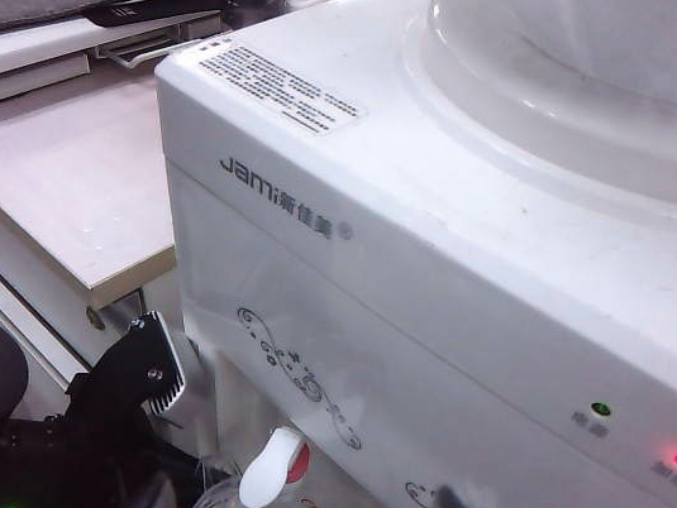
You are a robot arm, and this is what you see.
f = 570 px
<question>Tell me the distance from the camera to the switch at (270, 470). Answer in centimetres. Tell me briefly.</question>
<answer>28.1 centimeters.</answer>
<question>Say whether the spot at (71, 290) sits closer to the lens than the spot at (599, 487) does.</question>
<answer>no</answer>
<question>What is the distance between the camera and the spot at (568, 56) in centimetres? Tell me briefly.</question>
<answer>About 20.6 centimeters.</answer>
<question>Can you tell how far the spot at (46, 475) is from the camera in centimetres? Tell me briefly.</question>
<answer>Around 29.7 centimeters.</answer>
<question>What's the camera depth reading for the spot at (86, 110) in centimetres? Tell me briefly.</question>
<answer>Around 58.8 centimeters.</answer>
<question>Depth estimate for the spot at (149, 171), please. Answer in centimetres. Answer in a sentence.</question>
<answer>Its depth is about 52.6 centimeters.</answer>
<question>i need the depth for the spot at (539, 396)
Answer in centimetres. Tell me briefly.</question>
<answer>Estimated at 17.1 centimeters.</answer>
